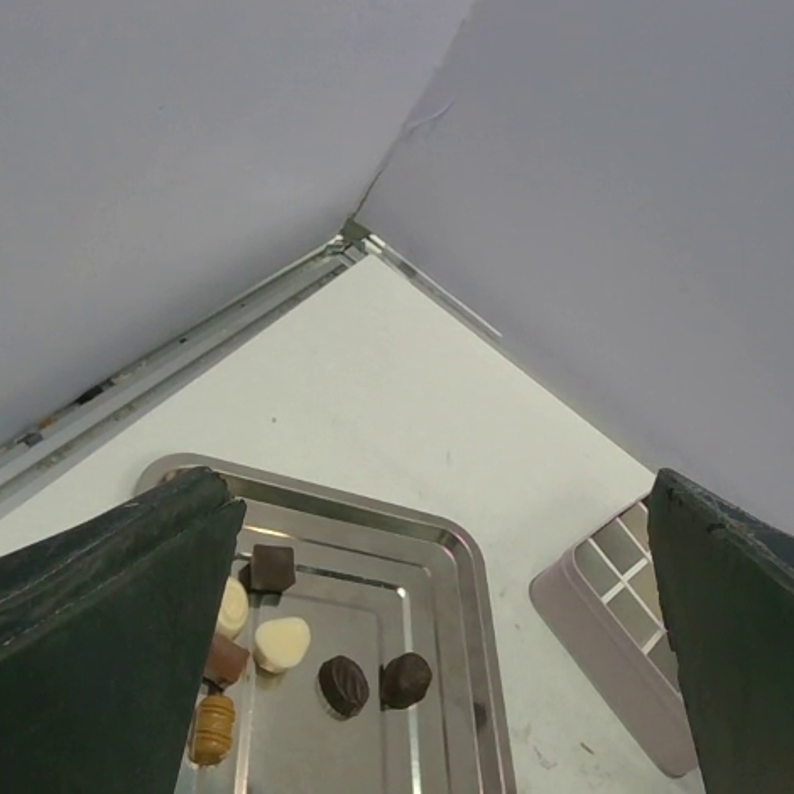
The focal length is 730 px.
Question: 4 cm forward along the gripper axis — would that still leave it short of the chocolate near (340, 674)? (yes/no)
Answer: Yes

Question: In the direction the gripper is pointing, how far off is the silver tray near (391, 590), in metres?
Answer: 0.141 m

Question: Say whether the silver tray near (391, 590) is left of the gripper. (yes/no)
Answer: Yes

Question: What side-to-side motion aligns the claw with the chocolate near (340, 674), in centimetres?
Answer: 6.8 cm to the left

